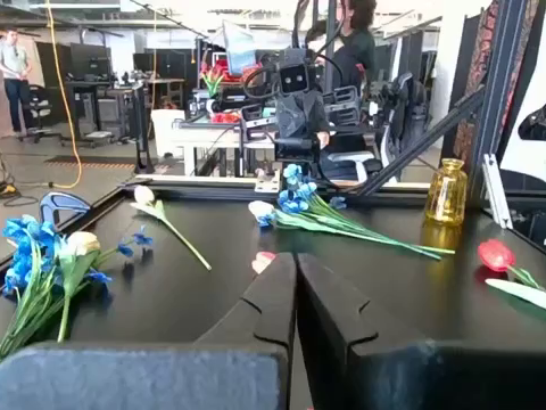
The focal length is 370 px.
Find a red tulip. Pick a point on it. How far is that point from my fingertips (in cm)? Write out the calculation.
Where the fingertips would meet: pixel (298, 272), depth: about 11.0 cm
Red tulip: pixel (497, 257), depth: about 48.2 cm
Ahead = object depth - fingertip depth = 48.2 - 11.0 = 37.2 cm
Right of the fingertips: about 29.8 cm
Down from the fingertips: about 4.6 cm
Distance = sqrt(ahead^2 + right^2 + down^2) = sqrt(37.2^2 + 29.8^2 + 4.6^2) = 47.9 cm
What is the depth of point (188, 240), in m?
0.574
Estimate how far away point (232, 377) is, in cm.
3.5
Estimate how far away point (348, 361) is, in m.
0.062
